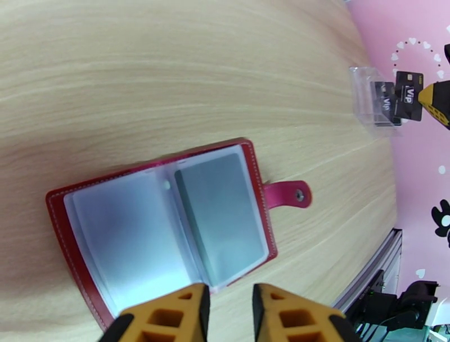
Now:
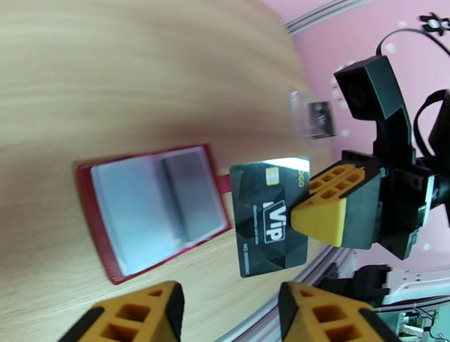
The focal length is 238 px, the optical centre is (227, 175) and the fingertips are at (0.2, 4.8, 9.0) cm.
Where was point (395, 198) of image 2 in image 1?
out of view
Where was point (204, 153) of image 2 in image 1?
[243, 154]
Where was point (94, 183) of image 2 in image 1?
[70, 218]
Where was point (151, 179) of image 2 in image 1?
[158, 200]
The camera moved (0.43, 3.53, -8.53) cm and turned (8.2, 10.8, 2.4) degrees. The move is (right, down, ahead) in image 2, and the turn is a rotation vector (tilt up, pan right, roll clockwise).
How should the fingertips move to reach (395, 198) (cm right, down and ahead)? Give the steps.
Match in image 1: out of view, so can't triangulate
Depth ≈ 14.2 cm
Right of the camera ≈ 12.7 cm
Down from the camera ≈ 1.7 cm
From the fingertips = (right, down, depth) - fingertips = (12.7, 1.7, 14.2) - (0.2, 4.8, 9.0) = (12.5, -3.1, 5.2) cm
If I closed now, would that point be between the fingertips? no
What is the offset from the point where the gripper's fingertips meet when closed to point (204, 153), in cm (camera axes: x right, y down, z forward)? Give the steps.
Match in image 1: (243, 154)
Lens distortion: small
Without the rotation = (243, 154) rotated by (-8.2, -10.8, -2.4) degrees = (198, 188)
Shift in y = 188 - 153 = 35 px
Pixels from centre = 188 - 175 = 13 px
Depth = (focal length × move down - pixels from centre × move ahead) / shift = (238 × 3.53 - 13 × (-8.53)) / 35 = (840.14 - (-110.89)) / 35 = 951.03 / 35 = 27.2 cm
Right of the camera = (x - centre x) × depth / focal length = (204 - 227) × 27.2 / 238 = -2.6 cm
Down from the camera = (y - centre y) × depth / focal length = (153 - 175) × 27.2 / 238 = -2.5 cm
From the fingertips = (right, down, depth) - fingertips = (-2.6, -2.5, 27.2) - (0.2, 4.8, 9.0) = (-2.8, -7.3, 18.2) cm
If I closed now, would that point be between the fingertips? no
